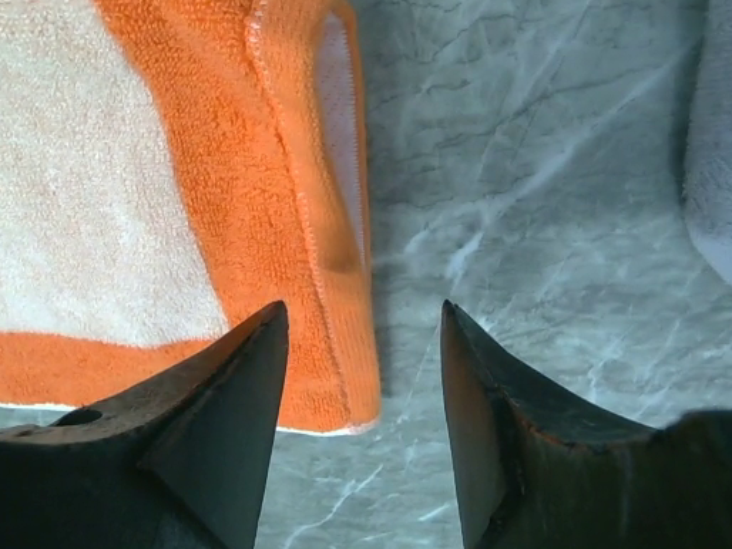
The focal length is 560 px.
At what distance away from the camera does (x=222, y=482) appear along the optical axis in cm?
9.4

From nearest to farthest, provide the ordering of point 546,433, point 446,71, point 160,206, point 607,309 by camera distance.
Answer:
1. point 546,433
2. point 446,71
3. point 160,206
4. point 607,309

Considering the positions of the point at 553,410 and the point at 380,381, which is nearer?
the point at 553,410

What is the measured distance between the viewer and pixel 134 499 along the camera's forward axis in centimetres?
6.2

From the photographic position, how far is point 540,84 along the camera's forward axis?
0.447ft

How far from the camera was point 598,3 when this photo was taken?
0.399ft

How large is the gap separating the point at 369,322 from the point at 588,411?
0.352 feet

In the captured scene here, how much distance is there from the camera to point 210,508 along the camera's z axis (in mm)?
87

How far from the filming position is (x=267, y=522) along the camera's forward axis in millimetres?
328

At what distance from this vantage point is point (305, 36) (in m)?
0.11

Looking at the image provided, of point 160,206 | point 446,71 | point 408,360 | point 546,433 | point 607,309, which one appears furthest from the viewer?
point 408,360

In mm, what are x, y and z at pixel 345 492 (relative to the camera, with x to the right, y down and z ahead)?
(-11, 112, 293)

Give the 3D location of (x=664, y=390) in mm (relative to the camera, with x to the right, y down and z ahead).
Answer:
(112, 44, 209)

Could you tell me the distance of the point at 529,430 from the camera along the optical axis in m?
0.07

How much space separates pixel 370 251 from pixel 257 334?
0.218ft

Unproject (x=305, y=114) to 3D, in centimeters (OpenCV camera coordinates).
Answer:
(-1.4, -3.6, 12.4)

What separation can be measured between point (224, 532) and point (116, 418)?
32 millimetres

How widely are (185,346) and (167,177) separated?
7.2cm

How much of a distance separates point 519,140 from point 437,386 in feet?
0.36

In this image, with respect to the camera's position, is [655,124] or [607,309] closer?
[655,124]

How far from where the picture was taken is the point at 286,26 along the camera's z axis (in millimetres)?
111

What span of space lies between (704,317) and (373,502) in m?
0.19
